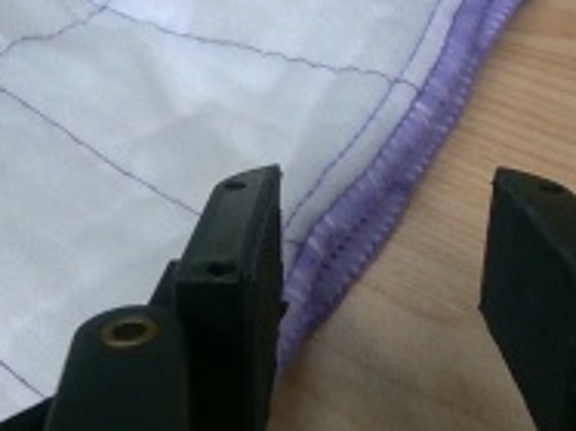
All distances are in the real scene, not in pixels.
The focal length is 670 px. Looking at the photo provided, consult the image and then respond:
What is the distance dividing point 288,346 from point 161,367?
0.070 metres

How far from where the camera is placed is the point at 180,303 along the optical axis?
2.92 inches

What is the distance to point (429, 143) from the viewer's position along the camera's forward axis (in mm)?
155

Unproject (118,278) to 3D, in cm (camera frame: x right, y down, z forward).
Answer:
(-3.5, 1.3, 14.3)

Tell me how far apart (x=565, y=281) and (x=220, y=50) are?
12.8cm

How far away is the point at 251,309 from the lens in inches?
2.92

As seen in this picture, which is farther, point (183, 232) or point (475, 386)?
point (183, 232)

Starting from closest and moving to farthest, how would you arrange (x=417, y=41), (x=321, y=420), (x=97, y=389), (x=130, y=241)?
(x=97, y=389), (x=321, y=420), (x=130, y=241), (x=417, y=41)

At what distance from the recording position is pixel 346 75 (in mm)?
169

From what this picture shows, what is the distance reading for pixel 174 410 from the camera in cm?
6.0

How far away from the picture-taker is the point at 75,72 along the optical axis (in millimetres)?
175

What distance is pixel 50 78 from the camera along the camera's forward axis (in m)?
0.175

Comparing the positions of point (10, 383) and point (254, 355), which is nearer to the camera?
point (254, 355)

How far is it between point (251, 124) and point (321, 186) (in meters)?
0.026

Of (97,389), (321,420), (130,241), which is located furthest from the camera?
(130,241)

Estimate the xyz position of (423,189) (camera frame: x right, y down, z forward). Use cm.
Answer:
(3.1, -0.6, 15.1)

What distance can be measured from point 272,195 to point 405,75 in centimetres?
8.5

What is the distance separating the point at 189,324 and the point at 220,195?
24mm

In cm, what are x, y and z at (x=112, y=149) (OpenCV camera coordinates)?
(-4.1, -1.6, 16.1)

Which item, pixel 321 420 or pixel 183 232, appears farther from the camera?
pixel 183 232

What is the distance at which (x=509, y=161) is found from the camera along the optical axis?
0.153 meters

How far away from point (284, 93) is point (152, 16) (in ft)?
0.157

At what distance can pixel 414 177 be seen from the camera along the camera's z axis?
151 millimetres
